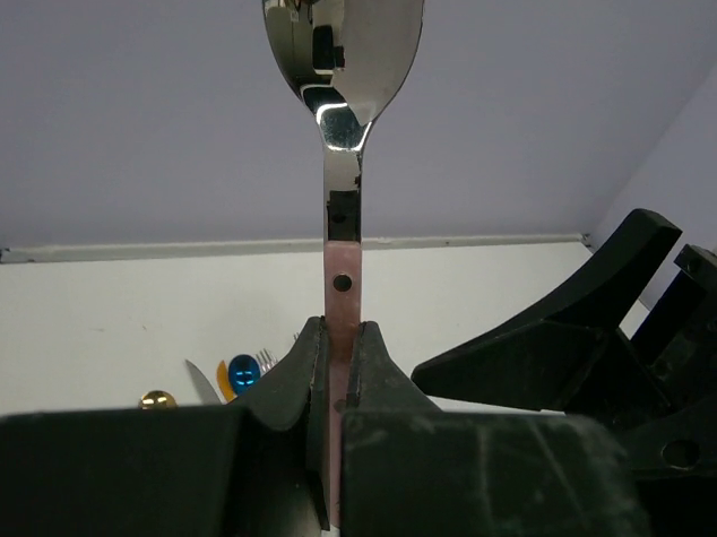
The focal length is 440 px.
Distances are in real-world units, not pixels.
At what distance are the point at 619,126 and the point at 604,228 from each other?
0.900 feet

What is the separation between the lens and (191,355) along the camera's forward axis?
1.843 ft

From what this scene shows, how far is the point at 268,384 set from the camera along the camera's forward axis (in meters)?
0.09

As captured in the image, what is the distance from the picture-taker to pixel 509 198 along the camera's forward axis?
900 millimetres

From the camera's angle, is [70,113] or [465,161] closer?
[70,113]

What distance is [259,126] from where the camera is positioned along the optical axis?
631mm

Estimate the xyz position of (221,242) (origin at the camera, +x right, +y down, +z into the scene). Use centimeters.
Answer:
(-23.0, -4.4, 74.5)

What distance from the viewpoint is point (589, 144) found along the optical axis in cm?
86.0

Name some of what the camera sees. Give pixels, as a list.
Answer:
- fork (266,360)

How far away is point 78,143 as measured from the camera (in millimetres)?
570

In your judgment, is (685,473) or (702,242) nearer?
(685,473)

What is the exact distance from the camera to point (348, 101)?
4.72 inches

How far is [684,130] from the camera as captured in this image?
2.823 feet

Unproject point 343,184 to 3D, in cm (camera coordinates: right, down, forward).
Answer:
(-0.4, -2.4, 13.0)

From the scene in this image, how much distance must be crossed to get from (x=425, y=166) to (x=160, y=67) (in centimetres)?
43.5

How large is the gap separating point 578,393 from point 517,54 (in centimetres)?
62.9

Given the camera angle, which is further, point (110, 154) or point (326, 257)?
point (110, 154)

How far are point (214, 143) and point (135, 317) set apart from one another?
26.2cm
